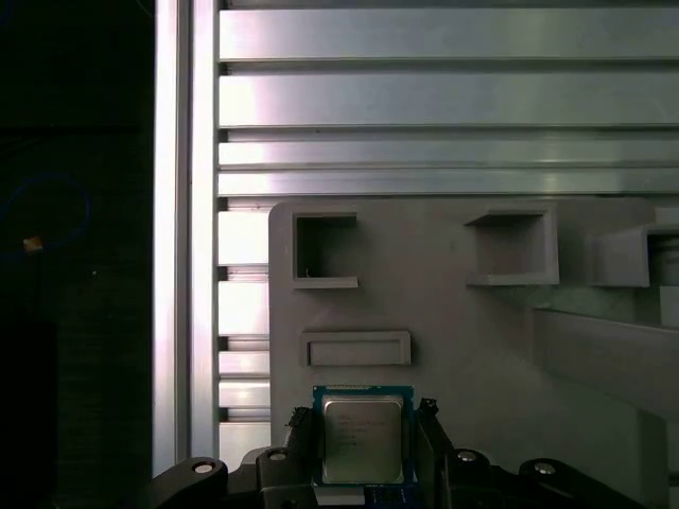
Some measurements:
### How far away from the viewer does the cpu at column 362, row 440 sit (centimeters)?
14.4

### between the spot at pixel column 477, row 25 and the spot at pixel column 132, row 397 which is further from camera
spot at pixel column 132, row 397

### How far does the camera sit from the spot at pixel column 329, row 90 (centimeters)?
24.4

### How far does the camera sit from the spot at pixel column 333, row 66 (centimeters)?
24.7

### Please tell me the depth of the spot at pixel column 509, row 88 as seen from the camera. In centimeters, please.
24.4

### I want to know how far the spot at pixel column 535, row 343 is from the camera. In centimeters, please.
22.7

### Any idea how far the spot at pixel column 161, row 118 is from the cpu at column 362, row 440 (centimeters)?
20.7

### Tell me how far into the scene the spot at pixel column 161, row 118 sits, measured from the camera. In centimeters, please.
24.3

